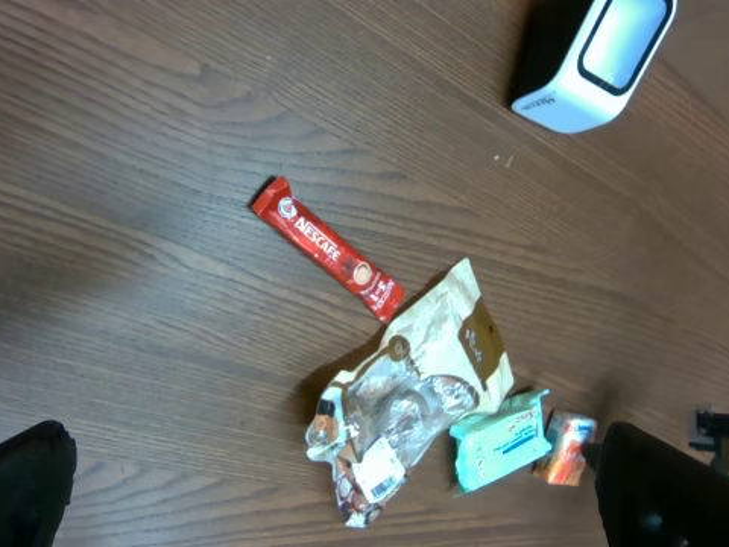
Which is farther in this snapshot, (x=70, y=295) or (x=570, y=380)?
(x=570, y=380)

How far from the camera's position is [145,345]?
1.105ft

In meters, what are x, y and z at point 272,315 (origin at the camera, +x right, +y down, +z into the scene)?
(-0.072, 0.033, 0.382)

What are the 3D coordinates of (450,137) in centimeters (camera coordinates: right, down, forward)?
(7.5, -12.1, 44.5)

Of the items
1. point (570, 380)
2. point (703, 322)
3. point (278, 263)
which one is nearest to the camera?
point (278, 263)

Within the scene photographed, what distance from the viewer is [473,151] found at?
46.0 centimetres

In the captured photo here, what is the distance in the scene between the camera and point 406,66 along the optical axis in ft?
1.357

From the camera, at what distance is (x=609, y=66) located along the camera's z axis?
431 millimetres

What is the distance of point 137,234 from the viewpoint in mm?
326

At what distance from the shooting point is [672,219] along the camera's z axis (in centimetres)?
62.6

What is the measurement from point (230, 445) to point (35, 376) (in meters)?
0.148

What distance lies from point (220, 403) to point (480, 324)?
0.808 feet

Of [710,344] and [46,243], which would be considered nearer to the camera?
[46,243]

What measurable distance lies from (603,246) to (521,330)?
145 millimetres

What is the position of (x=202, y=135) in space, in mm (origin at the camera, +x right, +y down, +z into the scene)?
(-114, -97, 339)

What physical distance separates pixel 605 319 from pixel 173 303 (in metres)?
0.480

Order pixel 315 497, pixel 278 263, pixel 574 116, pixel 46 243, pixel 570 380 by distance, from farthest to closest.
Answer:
1. pixel 570 380
2. pixel 574 116
3. pixel 315 497
4. pixel 278 263
5. pixel 46 243

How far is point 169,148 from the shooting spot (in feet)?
1.079

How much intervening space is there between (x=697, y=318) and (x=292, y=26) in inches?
25.17

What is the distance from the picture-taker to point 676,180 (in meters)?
0.619

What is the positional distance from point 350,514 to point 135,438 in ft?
0.626

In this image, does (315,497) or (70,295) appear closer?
(70,295)

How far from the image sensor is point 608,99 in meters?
0.444
